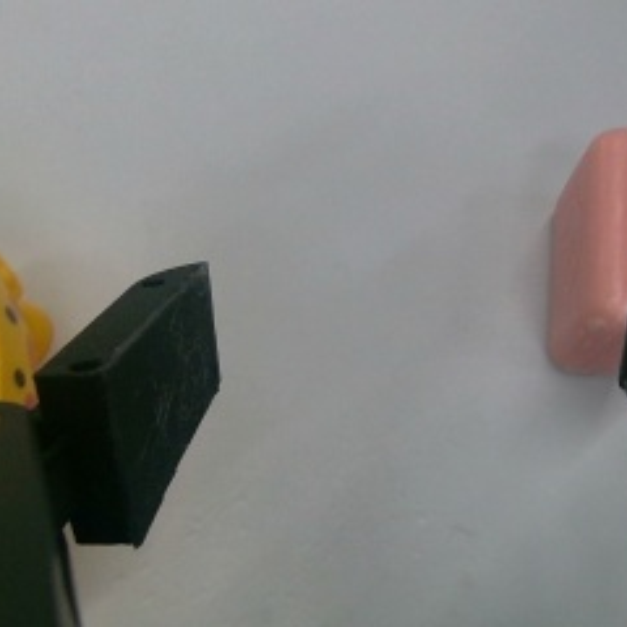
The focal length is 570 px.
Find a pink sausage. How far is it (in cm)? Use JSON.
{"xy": [617, 233], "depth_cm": 18.0}
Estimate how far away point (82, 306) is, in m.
0.22
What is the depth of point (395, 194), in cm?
24.5
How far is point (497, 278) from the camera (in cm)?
23.2
